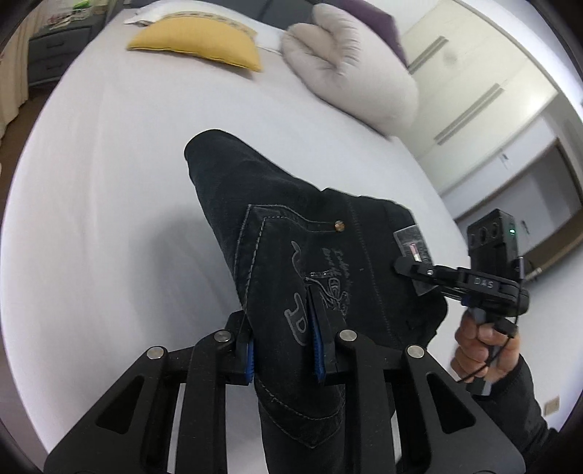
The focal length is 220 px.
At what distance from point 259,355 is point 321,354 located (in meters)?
0.024

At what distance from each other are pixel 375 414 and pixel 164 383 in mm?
61

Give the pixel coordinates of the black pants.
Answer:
(292, 233)

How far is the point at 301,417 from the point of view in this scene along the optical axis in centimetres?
7.2

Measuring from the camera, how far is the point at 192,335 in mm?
128

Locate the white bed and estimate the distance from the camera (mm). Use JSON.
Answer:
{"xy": [109, 182], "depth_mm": 142}

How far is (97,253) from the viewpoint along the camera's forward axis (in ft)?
0.378

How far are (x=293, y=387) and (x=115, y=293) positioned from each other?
12.0cm

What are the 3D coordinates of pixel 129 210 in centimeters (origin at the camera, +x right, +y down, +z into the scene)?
(-12.2, -2.3, 14.3)

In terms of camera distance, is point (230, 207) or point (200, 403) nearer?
point (200, 403)

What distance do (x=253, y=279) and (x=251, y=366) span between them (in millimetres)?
34

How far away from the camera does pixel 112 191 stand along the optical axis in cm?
14.1

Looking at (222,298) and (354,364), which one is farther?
(222,298)

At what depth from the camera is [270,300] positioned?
0.086 metres

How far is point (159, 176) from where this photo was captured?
0.171 meters

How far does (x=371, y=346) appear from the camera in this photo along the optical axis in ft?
0.219

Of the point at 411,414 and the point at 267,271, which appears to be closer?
the point at 411,414

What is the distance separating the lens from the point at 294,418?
2.78 inches

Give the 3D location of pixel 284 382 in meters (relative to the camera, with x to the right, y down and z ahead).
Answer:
(-0.001, 0.055, 0.075)
